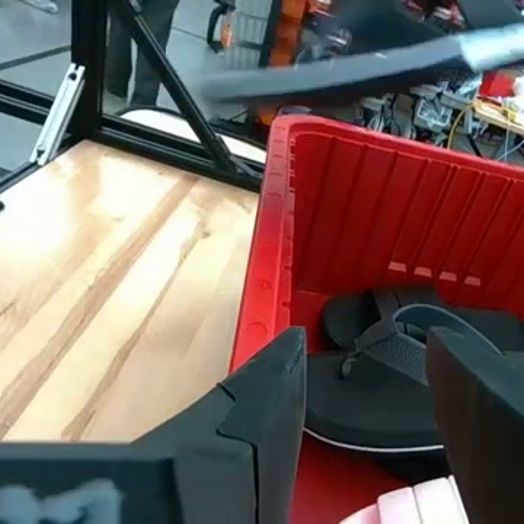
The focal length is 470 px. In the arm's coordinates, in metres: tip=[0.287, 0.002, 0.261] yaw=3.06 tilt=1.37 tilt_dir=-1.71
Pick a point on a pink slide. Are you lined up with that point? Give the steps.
Pink slide: at (425, 495)
Spot straight below the gripper: below the image
Gap right in the image ≈ 0.111 m
Gap up in the image ≈ 0.090 m
Image right, in the arm's axes = (cos(yaw), sin(yaw)) = (cos(3.06), sin(3.06)) = (-0.997, 0.082)
Image up, in the arm's axes = (-sin(yaw), cos(yaw)) = (-0.082, -0.997)
Move = gap right × image right + gap up × image up = 0.111 × (-0.997, 0.082) + 0.090 × (-0.082, -0.997) = (-0.118, -0.081) m
Target = tip + move = (0.287, 0.002) + (-0.118, -0.081) = (0.169, -0.079) m
Length of the move = √((-0.118)² + (-0.081)²) = 0.143 m
Lined up (within 0.02 m)? 0.143 ≥ 0.02, so no
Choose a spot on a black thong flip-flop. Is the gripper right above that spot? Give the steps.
Black thong flip-flop: at (351, 312)
Spot straight below the gripper: below the image
Gap right in the image ≈ 0.095 m
Gap up in the image ≈ 0.344 m
Image right, in the arm's axes = (cos(yaw), sin(yaw)) = (cos(3.06), sin(3.06)) = (-0.997, 0.082)
Image up, in the arm's axes = (-sin(yaw), cos(yaw)) = (-0.082, -0.997)
Move = gap right × image right + gap up × image up = 0.095 × (-0.997, 0.082) + 0.344 × (-0.082, -0.997) = (-0.123, -0.335) m
Target = tip + move = (0.287, 0.002) + (-0.123, -0.335) = (0.164, -0.333) m
Length of the move = √((-0.123)² + (-0.335)²) = 0.357 m
Lined up (within 0.02 m)? 0.357 ≥ 0.02, so no
